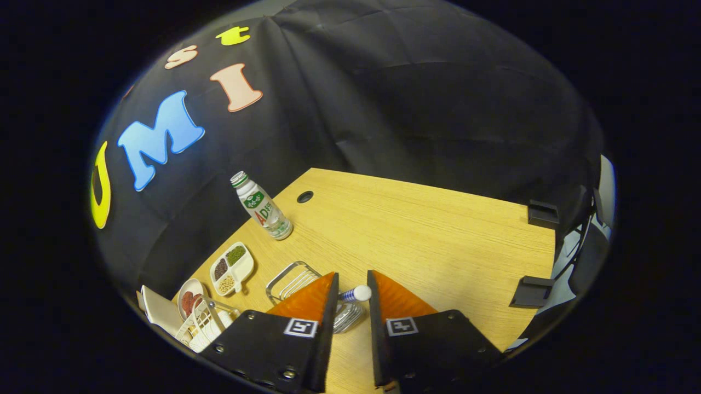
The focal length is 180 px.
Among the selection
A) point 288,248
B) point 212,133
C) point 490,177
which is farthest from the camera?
point 490,177

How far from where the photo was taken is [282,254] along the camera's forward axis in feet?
1.16

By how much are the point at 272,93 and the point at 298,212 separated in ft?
2.17

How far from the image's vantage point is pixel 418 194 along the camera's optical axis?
1.248 feet

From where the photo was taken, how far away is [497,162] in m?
0.49

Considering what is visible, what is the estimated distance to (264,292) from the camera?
0.911 feet

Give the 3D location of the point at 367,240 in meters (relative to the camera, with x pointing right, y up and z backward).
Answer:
(0.023, -0.076, -0.322)

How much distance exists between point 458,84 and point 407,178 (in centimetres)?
53.6

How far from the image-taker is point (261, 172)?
2.183ft

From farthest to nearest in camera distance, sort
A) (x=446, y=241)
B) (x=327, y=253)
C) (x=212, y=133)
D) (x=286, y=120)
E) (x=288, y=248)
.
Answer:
(x=286, y=120) > (x=212, y=133) > (x=288, y=248) > (x=327, y=253) > (x=446, y=241)

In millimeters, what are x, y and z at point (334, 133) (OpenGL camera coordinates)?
(-101, 396, -813)

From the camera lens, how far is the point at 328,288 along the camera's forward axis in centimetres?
11.3

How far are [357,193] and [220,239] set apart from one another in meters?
0.58

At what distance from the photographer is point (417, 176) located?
2.541 feet

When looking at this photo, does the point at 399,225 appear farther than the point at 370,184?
No

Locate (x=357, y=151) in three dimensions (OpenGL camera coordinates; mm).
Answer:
(14, 289, -831)

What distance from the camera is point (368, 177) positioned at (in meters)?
0.51

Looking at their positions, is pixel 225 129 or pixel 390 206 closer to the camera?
pixel 390 206

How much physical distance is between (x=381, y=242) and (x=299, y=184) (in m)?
0.41

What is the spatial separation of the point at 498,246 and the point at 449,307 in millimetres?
129

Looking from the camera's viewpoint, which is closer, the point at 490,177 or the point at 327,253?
the point at 327,253

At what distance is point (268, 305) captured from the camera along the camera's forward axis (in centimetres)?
25.1

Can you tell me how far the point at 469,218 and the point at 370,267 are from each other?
0.20 metres
